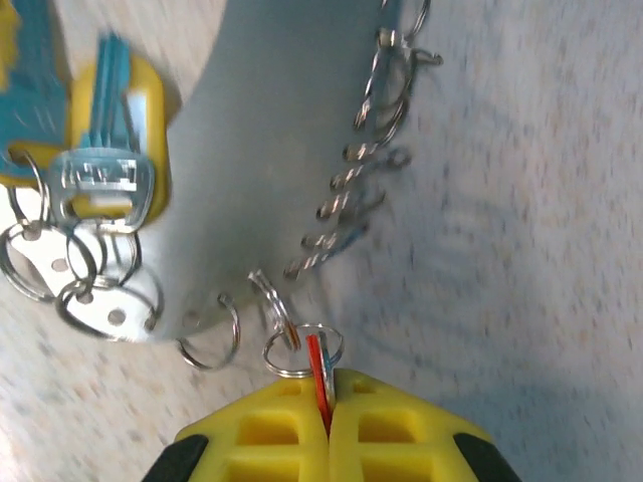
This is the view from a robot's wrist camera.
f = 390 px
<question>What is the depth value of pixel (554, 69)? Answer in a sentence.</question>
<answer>The distance between the lens and pixel (554, 69) is 15.8 cm.</answer>
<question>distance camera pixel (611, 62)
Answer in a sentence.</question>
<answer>Pixel (611, 62) appears at a camera distance of 16.9 cm.</answer>
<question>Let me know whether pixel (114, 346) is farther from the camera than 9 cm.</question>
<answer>Yep.</answer>
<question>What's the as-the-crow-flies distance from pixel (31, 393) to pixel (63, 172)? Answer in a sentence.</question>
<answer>The segment joining pixel (31, 393) and pixel (63, 172) has a length of 5.9 cm.</answer>
